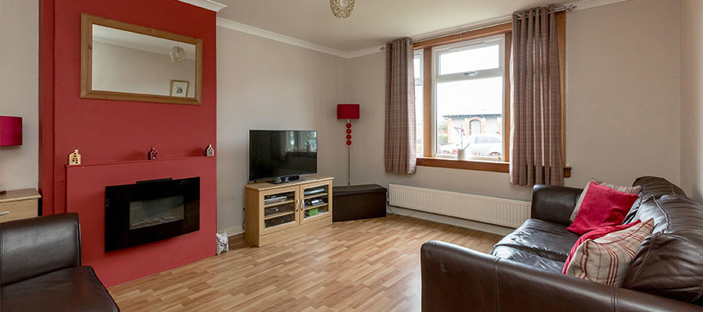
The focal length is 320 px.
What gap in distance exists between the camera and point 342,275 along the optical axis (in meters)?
2.81

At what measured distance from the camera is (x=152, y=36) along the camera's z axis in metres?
2.89

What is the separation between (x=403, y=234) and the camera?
3998mm

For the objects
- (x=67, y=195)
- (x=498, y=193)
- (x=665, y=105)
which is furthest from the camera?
(x=498, y=193)

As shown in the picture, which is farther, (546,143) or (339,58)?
(339,58)

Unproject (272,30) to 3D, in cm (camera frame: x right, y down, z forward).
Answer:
(-105, -167, 418)

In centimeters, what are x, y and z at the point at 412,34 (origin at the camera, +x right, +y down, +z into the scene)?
(86, -172, 446)

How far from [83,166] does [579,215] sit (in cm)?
396

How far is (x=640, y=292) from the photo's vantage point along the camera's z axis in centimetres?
104

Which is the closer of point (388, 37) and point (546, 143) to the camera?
point (546, 143)

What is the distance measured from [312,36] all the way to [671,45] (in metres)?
3.90

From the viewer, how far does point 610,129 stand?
3.24 metres

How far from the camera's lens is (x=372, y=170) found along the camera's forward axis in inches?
205

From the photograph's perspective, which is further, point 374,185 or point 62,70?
point 374,185

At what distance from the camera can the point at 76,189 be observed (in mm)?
2449

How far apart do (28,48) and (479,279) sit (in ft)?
11.9

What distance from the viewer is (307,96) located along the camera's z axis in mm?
4871

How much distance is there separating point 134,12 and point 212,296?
99.4 inches

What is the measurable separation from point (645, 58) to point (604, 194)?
1.60 m

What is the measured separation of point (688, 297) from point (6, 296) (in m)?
2.78

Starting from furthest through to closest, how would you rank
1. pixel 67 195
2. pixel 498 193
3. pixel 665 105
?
1. pixel 498 193
2. pixel 665 105
3. pixel 67 195

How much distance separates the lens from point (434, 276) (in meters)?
1.47

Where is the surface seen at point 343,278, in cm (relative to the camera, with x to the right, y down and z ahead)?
(-7, 107, 277)
